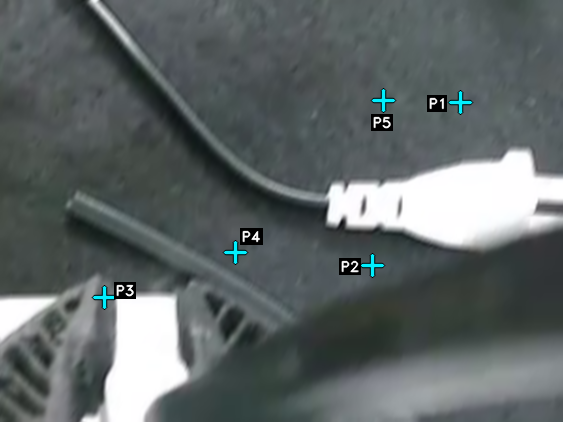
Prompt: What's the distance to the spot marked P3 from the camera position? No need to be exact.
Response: 13 centimetres

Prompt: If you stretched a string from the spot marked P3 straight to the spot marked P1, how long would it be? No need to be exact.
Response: 10 centimetres

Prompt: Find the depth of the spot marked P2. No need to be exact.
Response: 18 centimetres

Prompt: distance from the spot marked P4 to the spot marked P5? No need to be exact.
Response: 5 centimetres

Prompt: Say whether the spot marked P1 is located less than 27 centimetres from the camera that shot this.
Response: yes

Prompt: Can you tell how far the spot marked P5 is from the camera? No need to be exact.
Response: 19 centimetres

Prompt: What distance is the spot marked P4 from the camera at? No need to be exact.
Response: 17 centimetres

